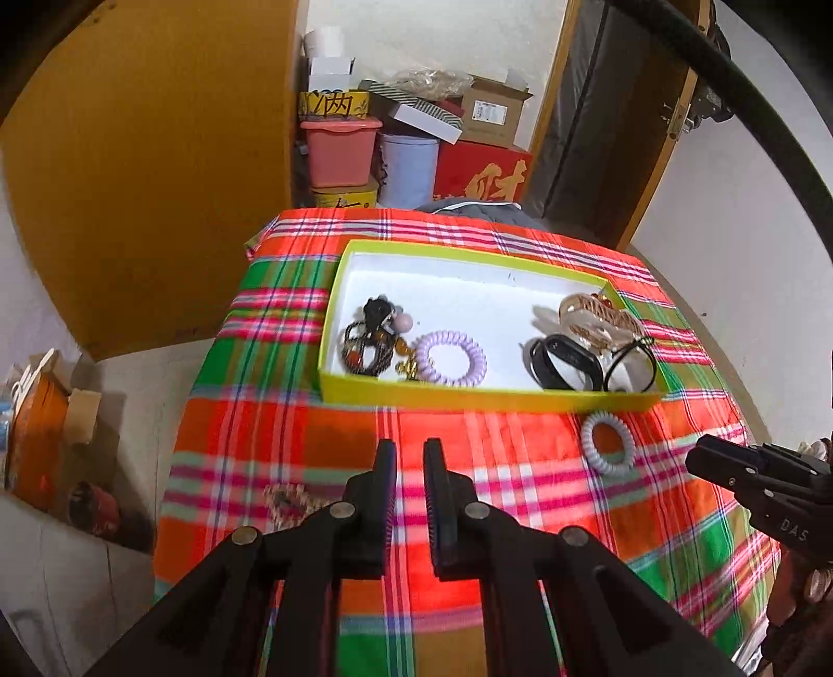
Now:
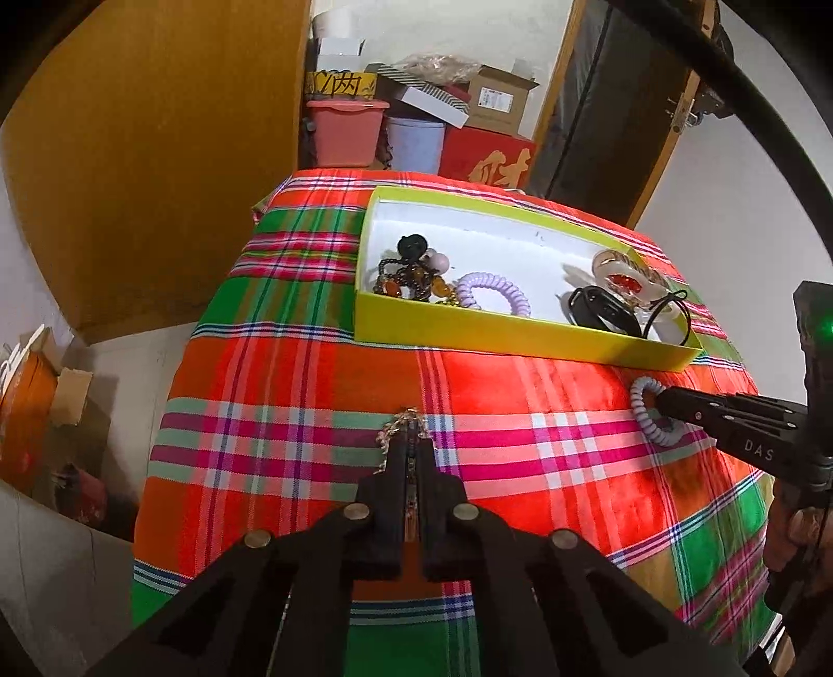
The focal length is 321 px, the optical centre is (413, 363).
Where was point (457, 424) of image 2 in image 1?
[405, 481]
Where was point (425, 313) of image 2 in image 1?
[378, 388]
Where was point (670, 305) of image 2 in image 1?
[637, 349]
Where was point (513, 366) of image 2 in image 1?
[464, 424]
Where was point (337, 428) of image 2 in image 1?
[307, 482]
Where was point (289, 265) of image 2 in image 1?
[271, 326]
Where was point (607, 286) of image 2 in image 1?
[572, 333]
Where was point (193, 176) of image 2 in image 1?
[190, 204]
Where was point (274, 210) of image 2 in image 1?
[260, 261]
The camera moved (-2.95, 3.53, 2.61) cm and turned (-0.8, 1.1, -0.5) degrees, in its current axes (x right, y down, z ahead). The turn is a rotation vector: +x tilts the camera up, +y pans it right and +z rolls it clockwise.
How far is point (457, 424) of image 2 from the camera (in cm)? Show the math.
Same point in image 1: (405, 481)
Lens distortion: small
Without the rotation = (405, 481) rotated by (0.8, -1.1, 0.5) degrees = (398, 476)
Parallax in x = 398 - 457 = -59 px
Pixels from centre = 398 - 413 = -15 px
Depth = (focal length * move right - pixels from centre * move ahead) / parallax = (321 * (-2.95) - (-15) * 2.61) / (-59) = (-946.95 - (-39.15)) / (-59) = -907.8 / (-59) = 15.4 cm
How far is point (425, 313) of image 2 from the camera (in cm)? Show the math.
Same point in image 1: (378, 388)
Lens distortion: small
Without the rotation = (378, 388) rotated by (0.8, -1.1, 0.5) degrees = (372, 383)
Parallax in y = 383 - 313 = 70 px
Pixels from centre = 383 - 363 = 20 px
Depth = (focal length * move down - pixels from centre * move ahead) / parallax = (321 * 3.53 - 20 * 2.61) / 70 = (1133.13 - 52.2) / 70 = 1080.93 / 70 = 15.4 cm
